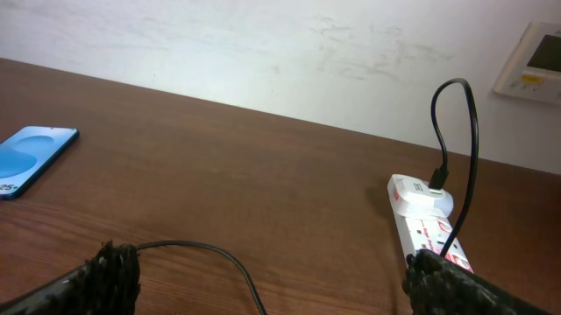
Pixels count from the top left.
If I wanted my jaws lined up with the phone near <31, 149>, how far would I slide sideways, in centimetres? Return JSON. Positive means right.
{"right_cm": -33.2}
Would the hand remain short of the phone near <31, 149> following a 20 cm forward move along its axis? Return JSON.
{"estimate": true}
